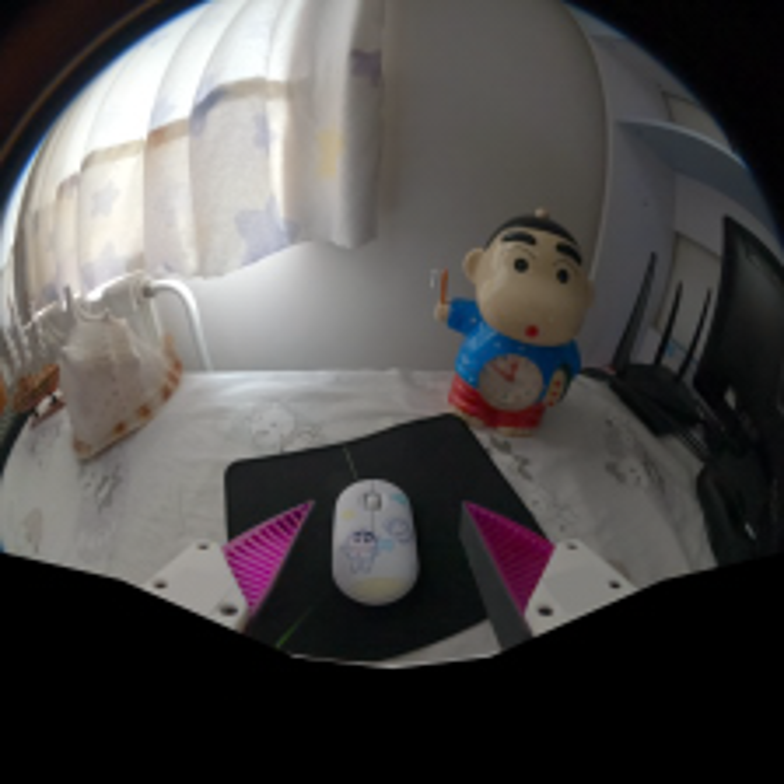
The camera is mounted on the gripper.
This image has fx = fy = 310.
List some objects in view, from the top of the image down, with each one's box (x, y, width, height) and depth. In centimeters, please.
- cartoon figurine clock: [434, 210, 161, 224]; 26.7 cm
- black mouse pad: [224, 413, 318, 249]; 28.4 cm
- white computer mouse: [332, 480, 88, 126]; 17.8 cm

